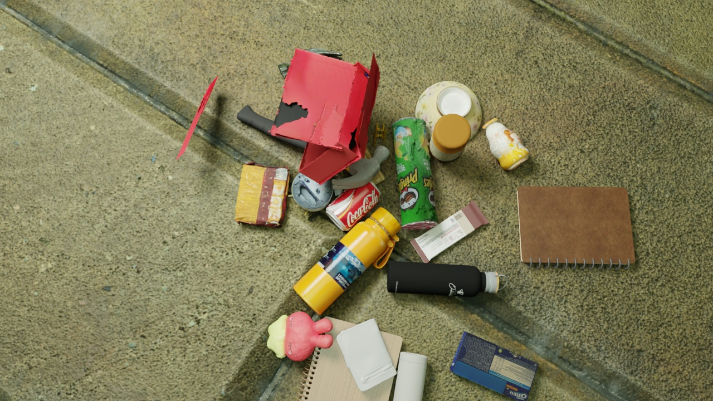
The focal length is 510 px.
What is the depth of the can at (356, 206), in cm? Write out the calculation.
Edge pixels: (333, 223), (375, 184)
Actual size parallel to the image plane ~ 11.3 cm
Size in the image = sqrt((375 - 333)**2 + (223 - 184)**2) = 57 px
Distance = focal length * actual size / size in the image = 510 * 11.3 / 57 = 101.1 cm
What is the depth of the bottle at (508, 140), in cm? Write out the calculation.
Edge pixels: (488, 121), (519, 165)
Actual size parallel to the image plane ~ 11.1 cm
Size in the image = sqrt((519 - 488)**2 + (165 - 121)**2) = 54 px
Distance = focal length * actual size / size in the image = 510 * 11.1 / 54 = 104.8 cm
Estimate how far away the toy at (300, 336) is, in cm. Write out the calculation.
Edge pixels: (267, 339), (333, 339)
Actual size parallel to the image plane ~ 12.4 cm
Size in the image = 333 - 267 = 66 px
Distance = focal length * actual size / size in the image = 510 * 12.4 / 66 = 95.8 cm
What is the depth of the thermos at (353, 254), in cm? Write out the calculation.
Edge pixels: (307, 304), (396, 220)
Actual size parallel to the image plane ~ 24.0 cm
Size in the image = sqrt((396 - 307)**2 + (304 - 220)**2) = 122 px
Distance = focal length * actual size / size in the image = 510 * 24.0 / 122 = 100.3 cm
